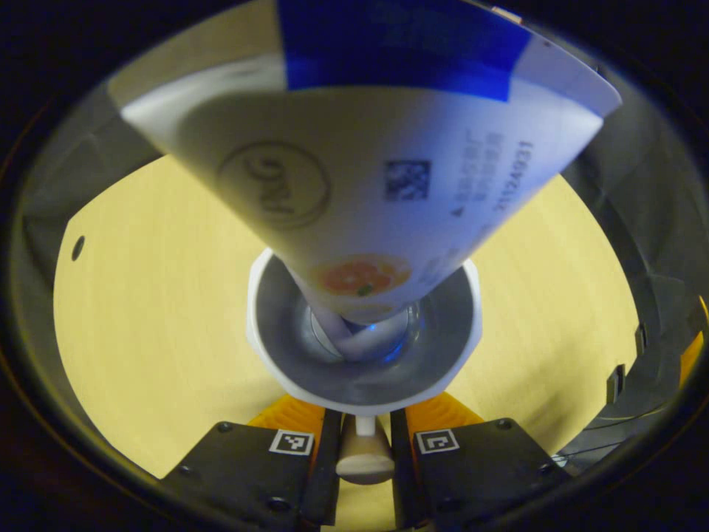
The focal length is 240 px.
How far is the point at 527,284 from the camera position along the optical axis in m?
0.242

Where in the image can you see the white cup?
[277, 362]

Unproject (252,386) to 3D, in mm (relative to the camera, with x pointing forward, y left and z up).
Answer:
(180, 98, -128)

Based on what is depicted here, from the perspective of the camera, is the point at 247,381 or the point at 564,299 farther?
the point at 564,299

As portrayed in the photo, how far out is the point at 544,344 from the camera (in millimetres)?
209

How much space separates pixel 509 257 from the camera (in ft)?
0.837

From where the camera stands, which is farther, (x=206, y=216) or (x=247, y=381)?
(x=206, y=216)

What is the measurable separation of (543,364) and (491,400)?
3.70 inches

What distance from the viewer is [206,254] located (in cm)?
23.2

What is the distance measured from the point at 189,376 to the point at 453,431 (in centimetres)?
24.6

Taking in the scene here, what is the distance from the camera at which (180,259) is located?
226 millimetres

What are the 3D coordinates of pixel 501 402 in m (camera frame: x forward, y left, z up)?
(0.182, -0.162, -0.171)

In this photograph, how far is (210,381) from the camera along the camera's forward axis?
177 millimetres

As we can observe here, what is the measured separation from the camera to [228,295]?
217 mm

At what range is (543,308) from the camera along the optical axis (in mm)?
229

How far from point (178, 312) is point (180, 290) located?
0.097ft

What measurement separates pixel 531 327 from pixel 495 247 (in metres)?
0.124

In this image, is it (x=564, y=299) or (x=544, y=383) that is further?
(x=564, y=299)
